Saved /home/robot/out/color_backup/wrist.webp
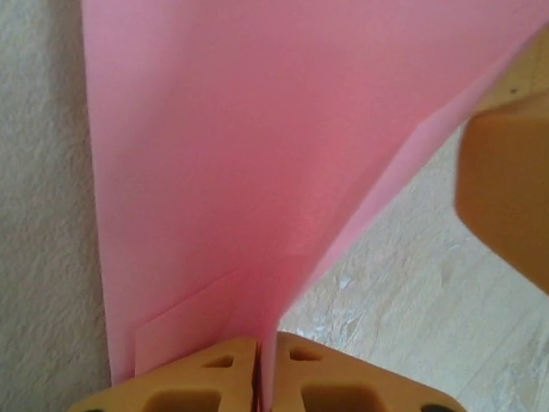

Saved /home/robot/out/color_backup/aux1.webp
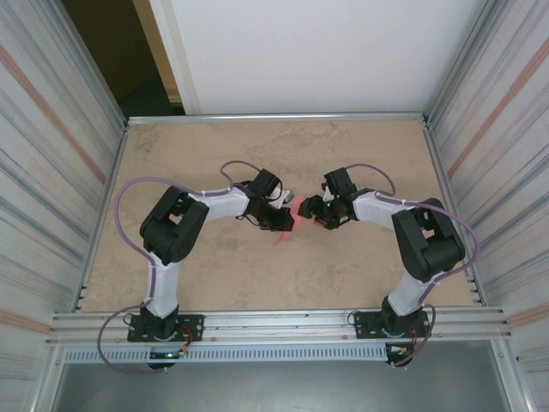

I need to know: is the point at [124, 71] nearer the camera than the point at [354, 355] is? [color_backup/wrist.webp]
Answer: yes
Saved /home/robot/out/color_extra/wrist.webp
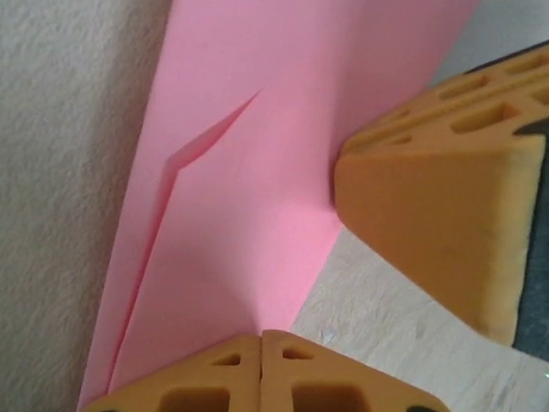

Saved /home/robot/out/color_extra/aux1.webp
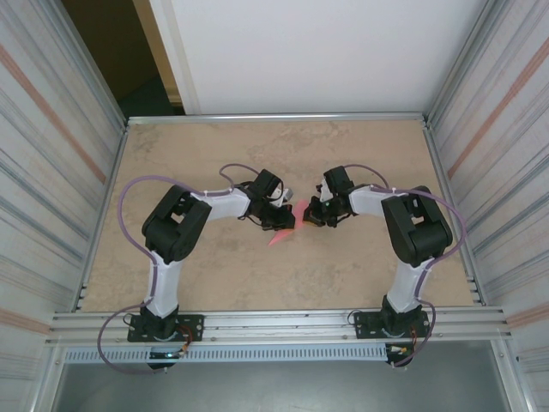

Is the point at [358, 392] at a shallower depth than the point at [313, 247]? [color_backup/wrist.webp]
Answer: yes
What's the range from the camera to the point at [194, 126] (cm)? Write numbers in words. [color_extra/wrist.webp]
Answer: seven centimetres
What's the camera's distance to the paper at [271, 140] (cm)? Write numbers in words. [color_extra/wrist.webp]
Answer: eight centimetres
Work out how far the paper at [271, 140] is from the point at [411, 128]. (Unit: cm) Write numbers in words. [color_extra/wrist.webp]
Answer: three centimetres
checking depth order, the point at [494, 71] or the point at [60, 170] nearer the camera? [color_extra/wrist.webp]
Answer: the point at [60, 170]
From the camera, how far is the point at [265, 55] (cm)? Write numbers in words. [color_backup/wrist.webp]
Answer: eight centimetres
